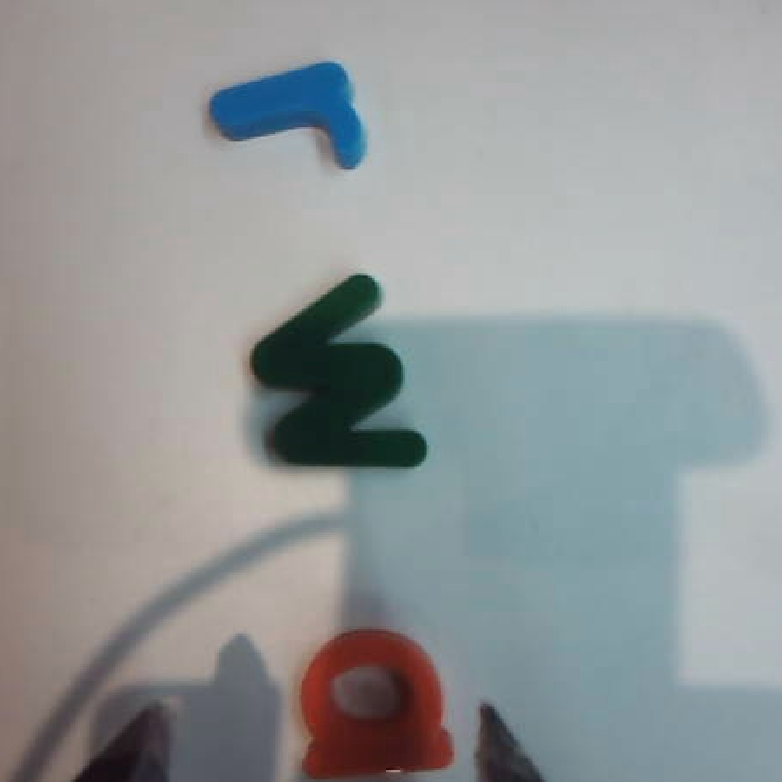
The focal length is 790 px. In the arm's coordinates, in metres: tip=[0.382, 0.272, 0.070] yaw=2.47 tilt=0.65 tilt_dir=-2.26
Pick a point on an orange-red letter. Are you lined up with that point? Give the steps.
Orange-red letter: pixel (374, 701)
Going straight down, the gripper lands at: (337, 666)
Offset right in the image ≈ 0.006 m
Offset up in the image ≈ -0.006 m
Image right, in the arm's axes = (cos(yaw), sin(yaw)) = (cos(2.47), sin(2.47)) = (-0.783, 0.622)
Image up, in the arm's axes = (-sin(yaw), cos(yaw)) = (-0.622, -0.783)
Move = offset right × image right + offset up × image up = 0.006 × (-0.783, 0.622) + (-0.006) × (-0.622, -0.783) = (-0.001, 0.008) m
Target = tip + move = (0.382, 0.272) + (-0.001, 0.008) = (0.381, 0.280) m
Length of the move = √((-0.001)² + 0.008²) = 0.008 m
Lined up (within 0.02 m)? 0.008 < 0.02, so yes
